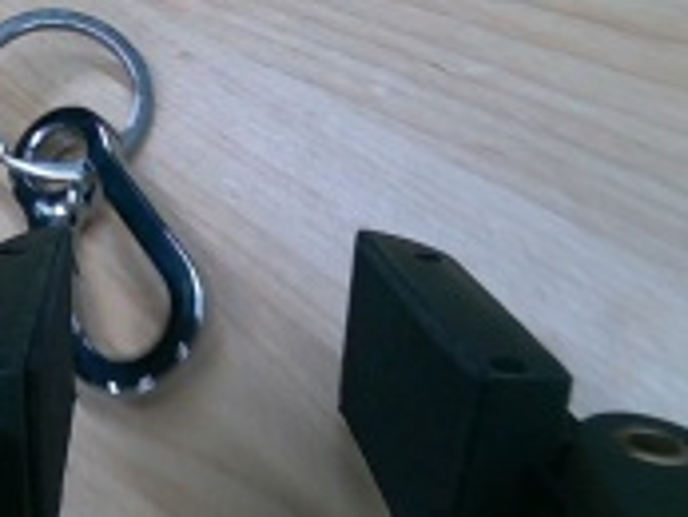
**Question:** Estimate the camera's range to point (x=101, y=344).
A) 26 cm B) 12 cm C) 6 cm D) 57 cm
**Answer:** B) 12 cm

**Question:** If I'm looking through this camera, how far away is point (x=598, y=69)?
A) 14 cm B) 26 cm
**Answer:** A) 14 cm

**Question:** How far is the silver carabiner clip at (x=129, y=280) from where the picture was taken?
A) 26 cm B) 12 cm C) 6 cm
**Answer:** B) 12 cm

**Question:** Say the depth of point (x=630, y=248).
A) 3 cm B) 13 cm C) 1 cm D) 6 cm
**Answer:** B) 13 cm

**Question:** Depth to point (x=534, y=133), please.
A) 47 cm B) 13 cm C) 7 cm D) 25 cm
**Answer:** B) 13 cm

**Question:** How much distance separates the camera from point (x=240, y=455)?
A) 45 cm B) 11 cm C) 89 cm D) 23 cm
**Answer:** B) 11 cm

**Question:** How far is point (x=81, y=515) from where the picture was taken?
A) 18 cm B) 11 cm
**Answer:** B) 11 cm

**Question:** If I drew a straight line from point (x=598, y=69) to the silver carabiner clip at (x=129, y=280), how long would it be?
A) 5 cm B) 8 cm
**Answer:** B) 8 cm

